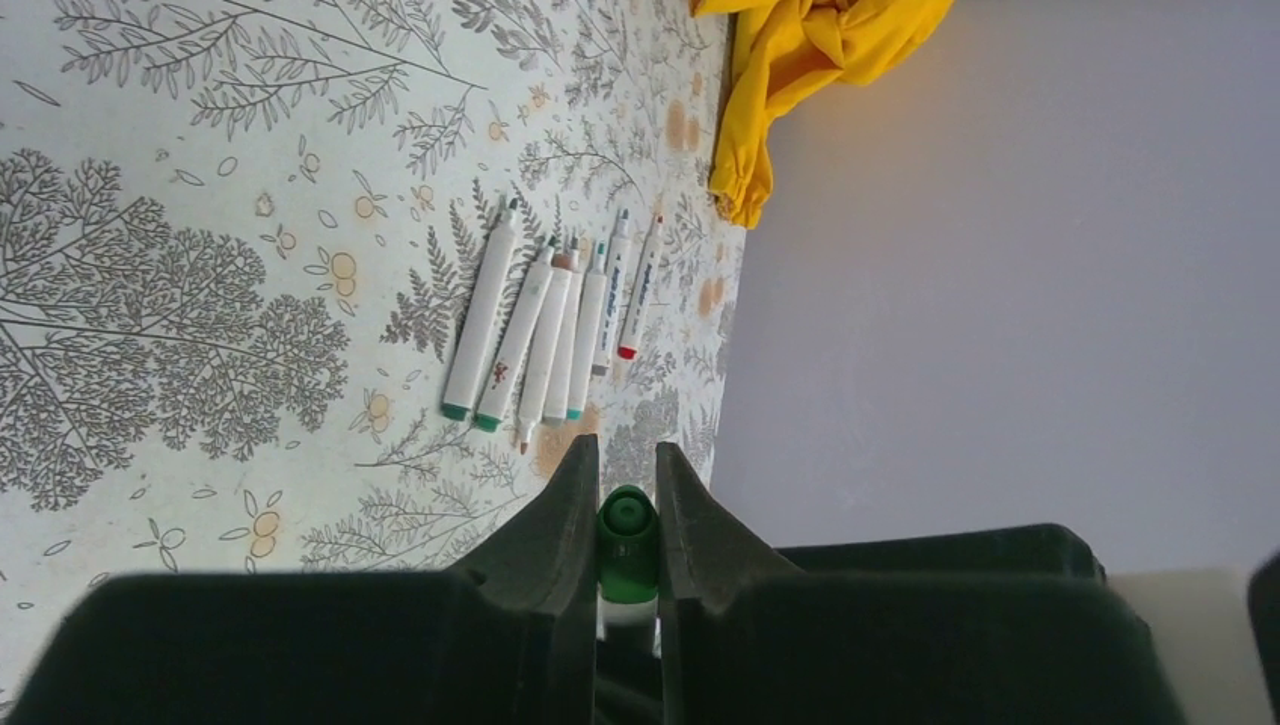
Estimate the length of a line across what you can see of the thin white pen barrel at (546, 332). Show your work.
True span ≈ 8.5 cm
Edges: (528, 420), (559, 269)
Span in pixels = √((559 − 528)² + (420 − 269)²) = 154 px
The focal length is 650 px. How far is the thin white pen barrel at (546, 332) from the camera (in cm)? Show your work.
Distance from the camera = focal length × true span / span in pixels = 650 × 8.5 / 154 = 35.9 cm
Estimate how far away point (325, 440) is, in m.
0.24
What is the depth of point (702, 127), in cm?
55.6
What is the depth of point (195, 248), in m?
0.19
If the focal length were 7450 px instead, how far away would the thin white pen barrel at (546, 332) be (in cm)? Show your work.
Distance from the camera = focal length × true span / span in pixels = 7450 × 8.5 / 154 = 411.2 cm
